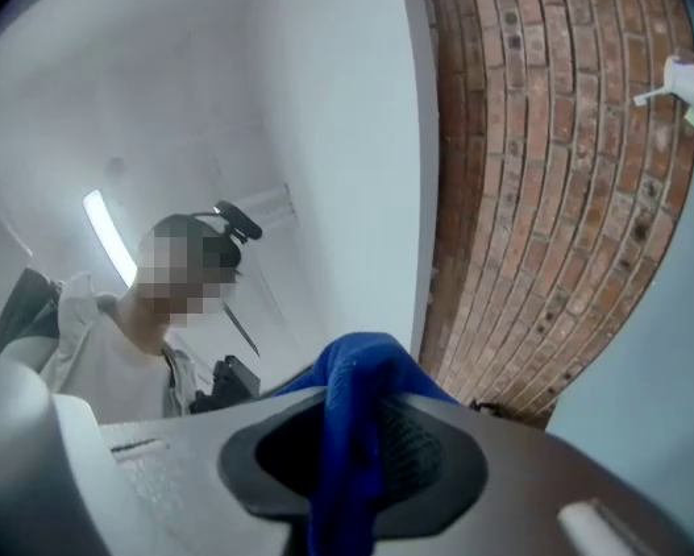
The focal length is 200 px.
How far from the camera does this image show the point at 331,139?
80.8 cm

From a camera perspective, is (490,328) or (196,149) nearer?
(490,328)

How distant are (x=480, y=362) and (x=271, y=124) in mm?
2025

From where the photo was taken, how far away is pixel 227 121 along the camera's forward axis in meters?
1.31

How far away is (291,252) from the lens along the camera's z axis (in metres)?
2.10

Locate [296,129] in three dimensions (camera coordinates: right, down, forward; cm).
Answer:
(-29.8, -86.9, 101.9)

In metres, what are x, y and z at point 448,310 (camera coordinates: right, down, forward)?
(0.470, 0.147, 0.854)

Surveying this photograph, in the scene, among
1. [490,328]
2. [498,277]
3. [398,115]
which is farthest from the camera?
[490,328]

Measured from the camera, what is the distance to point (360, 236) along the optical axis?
3.195 feet

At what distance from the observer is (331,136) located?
0.80 meters

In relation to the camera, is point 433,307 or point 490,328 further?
point 433,307

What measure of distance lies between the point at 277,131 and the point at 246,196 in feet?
2.17

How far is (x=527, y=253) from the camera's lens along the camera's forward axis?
0.47 meters

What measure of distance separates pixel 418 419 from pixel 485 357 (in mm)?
952

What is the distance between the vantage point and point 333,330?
2.25 m

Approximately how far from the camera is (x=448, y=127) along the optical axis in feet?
1.67

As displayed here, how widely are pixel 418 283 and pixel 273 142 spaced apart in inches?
61.15

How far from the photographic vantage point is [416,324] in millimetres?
938

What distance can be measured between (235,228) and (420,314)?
0.84 metres

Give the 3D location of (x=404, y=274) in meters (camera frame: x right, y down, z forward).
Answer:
(0.241, -0.015, 0.810)

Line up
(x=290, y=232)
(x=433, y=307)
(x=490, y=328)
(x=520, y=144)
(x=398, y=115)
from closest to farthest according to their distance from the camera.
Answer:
(x=520, y=144), (x=398, y=115), (x=490, y=328), (x=433, y=307), (x=290, y=232)

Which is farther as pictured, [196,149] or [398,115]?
[196,149]

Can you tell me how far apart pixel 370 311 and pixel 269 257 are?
1289 mm
